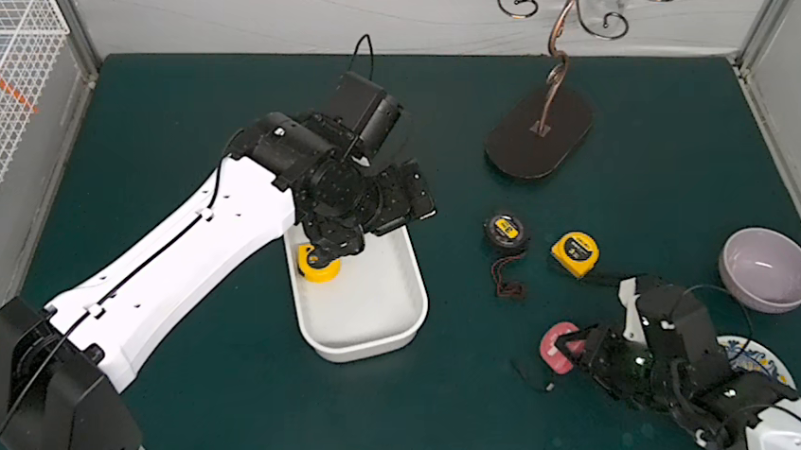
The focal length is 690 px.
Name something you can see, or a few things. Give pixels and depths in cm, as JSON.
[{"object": "black metal jewelry stand", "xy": [540, 137], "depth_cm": 111.0}]
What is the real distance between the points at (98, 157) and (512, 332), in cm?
69.2
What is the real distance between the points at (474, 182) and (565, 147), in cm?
15.3
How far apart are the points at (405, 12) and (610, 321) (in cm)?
62.4
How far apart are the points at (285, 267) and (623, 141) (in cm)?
58.6
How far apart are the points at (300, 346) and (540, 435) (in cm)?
30.6
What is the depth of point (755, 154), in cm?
112.2
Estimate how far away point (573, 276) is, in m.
0.963
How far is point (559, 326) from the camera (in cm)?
88.7
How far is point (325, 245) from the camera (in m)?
0.711
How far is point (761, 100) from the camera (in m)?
1.249
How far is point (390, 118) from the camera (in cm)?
64.0
